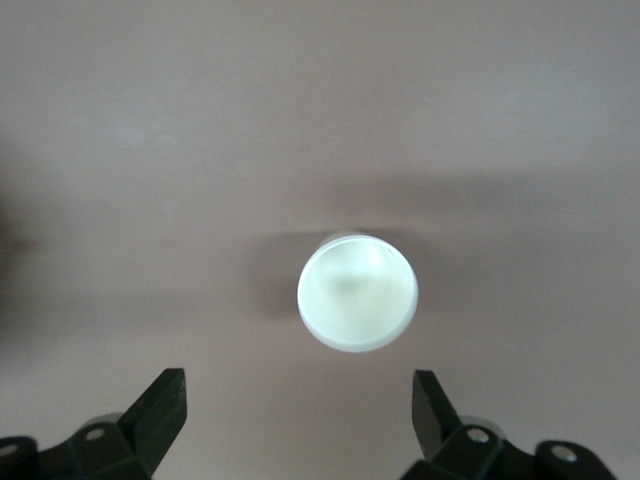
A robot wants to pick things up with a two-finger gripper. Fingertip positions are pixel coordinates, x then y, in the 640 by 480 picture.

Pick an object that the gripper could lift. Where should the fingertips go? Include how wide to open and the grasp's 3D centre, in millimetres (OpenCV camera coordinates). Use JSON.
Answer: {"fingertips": [[295, 300], [407, 257]], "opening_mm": 90, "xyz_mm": [21, 26, 291]}

